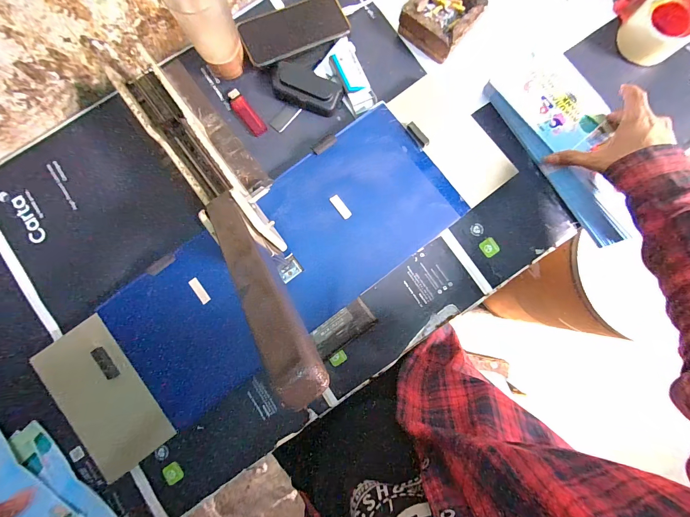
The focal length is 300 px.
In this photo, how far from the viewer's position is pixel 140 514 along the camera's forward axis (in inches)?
16.28

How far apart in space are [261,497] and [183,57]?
4.741 feet

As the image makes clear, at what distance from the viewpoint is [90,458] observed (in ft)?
1.362

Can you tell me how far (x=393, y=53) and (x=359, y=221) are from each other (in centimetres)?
29.0

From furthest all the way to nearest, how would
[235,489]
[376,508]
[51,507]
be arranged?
[235,489]
[51,507]
[376,508]

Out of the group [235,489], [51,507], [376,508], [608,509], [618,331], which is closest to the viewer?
[608,509]

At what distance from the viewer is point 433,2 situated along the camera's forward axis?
467mm

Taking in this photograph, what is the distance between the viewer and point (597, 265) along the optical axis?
646 millimetres

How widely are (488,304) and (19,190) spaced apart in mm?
1308

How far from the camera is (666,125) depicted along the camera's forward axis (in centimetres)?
34.7

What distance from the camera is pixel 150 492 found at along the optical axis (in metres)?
0.414

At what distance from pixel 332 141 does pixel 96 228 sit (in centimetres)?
39.5

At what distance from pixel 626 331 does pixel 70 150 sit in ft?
3.685

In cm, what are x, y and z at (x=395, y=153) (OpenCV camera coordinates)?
(7.7, -15.8, 44.7)

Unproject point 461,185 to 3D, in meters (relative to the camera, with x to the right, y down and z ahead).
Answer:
(0.171, -0.107, 0.434)

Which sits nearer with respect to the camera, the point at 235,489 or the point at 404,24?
the point at 404,24

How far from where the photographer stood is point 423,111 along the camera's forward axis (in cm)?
44.7

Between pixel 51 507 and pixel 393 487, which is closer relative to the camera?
pixel 393 487

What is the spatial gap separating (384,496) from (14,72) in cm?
72.4

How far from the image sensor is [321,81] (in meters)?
0.473

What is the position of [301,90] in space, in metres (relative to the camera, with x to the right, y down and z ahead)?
(-0.068, -0.261, 0.457)

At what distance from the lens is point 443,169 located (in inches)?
17.21

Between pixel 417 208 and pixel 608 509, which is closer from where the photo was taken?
pixel 608 509
